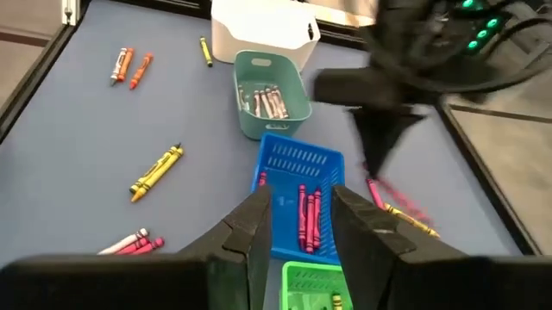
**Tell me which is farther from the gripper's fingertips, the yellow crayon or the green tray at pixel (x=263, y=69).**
The green tray

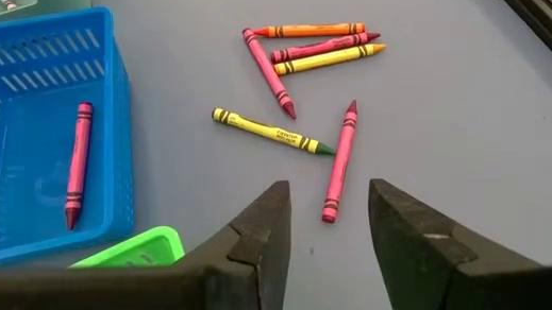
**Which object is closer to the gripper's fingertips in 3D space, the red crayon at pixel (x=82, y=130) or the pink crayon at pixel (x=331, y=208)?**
The pink crayon

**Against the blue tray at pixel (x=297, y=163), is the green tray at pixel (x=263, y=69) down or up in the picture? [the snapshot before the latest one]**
Up

